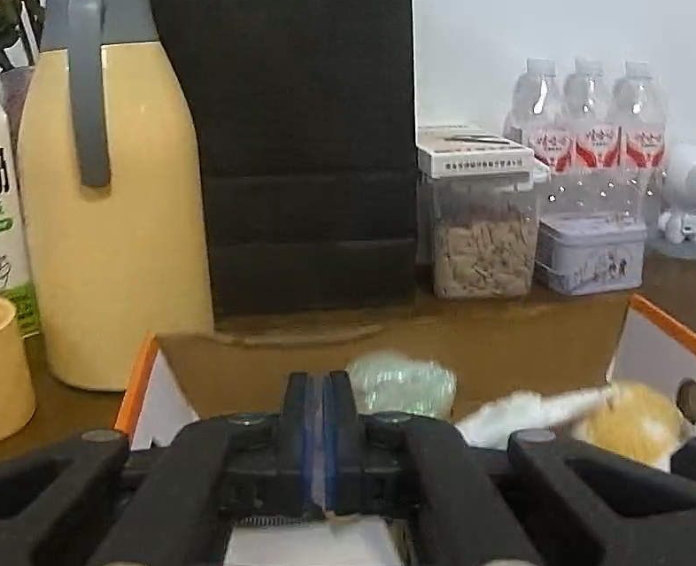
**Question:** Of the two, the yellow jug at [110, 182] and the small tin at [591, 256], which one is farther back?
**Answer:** the small tin

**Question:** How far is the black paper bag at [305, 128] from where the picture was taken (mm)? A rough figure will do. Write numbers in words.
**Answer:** five hundred seventy-three millimetres

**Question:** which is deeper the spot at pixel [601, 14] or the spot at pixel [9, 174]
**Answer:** the spot at pixel [601, 14]

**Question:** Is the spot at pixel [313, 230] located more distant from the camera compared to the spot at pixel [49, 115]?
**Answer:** yes

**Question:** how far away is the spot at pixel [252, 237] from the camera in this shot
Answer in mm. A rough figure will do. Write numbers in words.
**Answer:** five hundred ninety-eight millimetres

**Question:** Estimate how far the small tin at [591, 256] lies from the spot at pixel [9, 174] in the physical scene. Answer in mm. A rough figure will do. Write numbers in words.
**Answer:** five hundred forty-six millimetres

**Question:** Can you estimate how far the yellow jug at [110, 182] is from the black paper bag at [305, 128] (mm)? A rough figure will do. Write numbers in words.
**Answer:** two hundred ten millimetres

